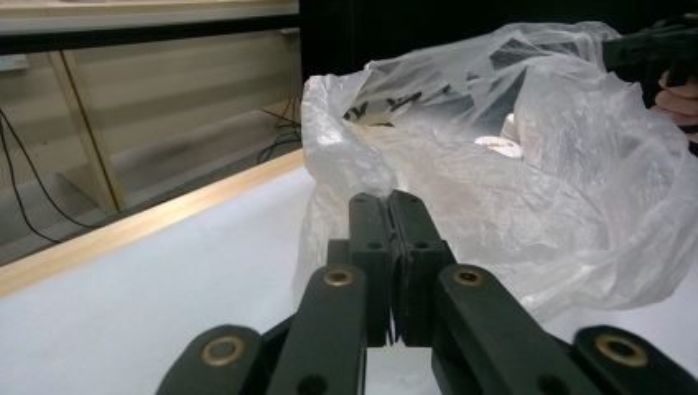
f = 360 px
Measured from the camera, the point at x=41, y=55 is 106.9 cm away.
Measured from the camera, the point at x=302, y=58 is 149.1 cm away.
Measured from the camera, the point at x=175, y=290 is 31.8 cm away.
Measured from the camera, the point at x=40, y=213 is 134.0 cm away.
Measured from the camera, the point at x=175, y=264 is 34.2 cm away.
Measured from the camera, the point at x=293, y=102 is 232.3 cm away.
